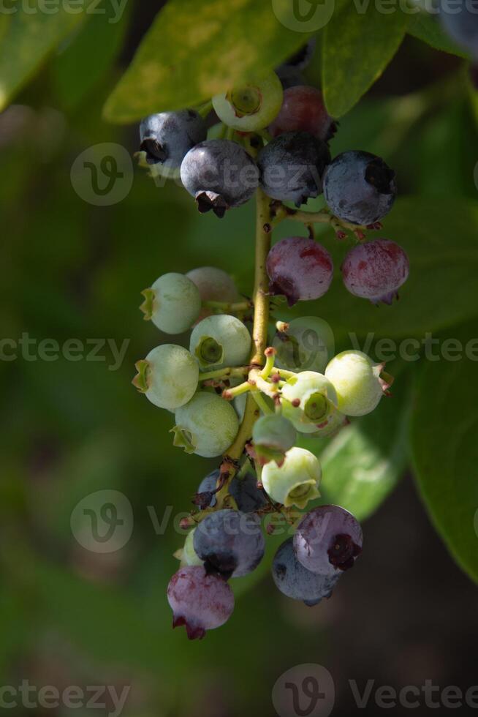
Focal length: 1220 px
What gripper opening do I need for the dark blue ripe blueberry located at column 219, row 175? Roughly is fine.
Best guess: 14 mm.

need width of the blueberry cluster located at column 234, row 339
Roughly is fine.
Approximately 42 mm.

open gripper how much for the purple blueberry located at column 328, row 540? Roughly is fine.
About 12 mm.

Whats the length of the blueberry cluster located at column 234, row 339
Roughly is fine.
around 98 mm

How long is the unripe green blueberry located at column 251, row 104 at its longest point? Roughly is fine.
Around 12 mm long.

